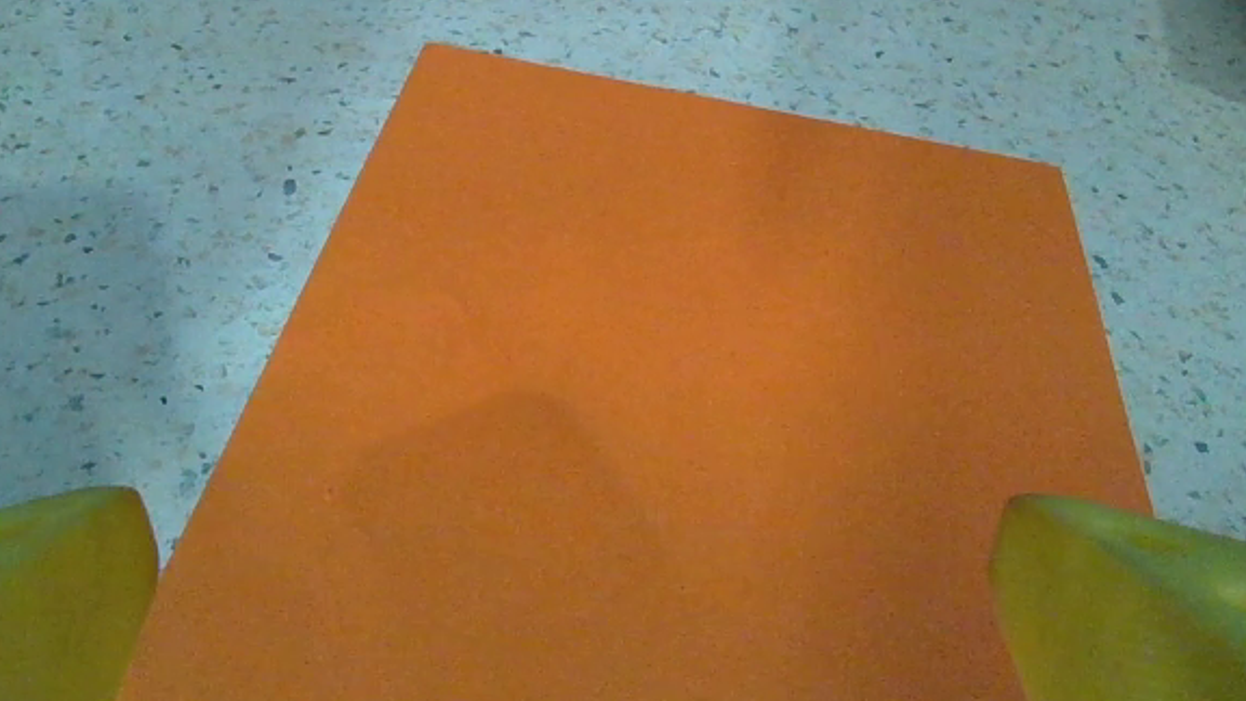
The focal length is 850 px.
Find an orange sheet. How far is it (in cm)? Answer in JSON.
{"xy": [658, 394], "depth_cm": 18.2}
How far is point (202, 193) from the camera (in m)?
0.210
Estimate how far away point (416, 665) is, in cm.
14.3
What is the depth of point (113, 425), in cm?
16.8
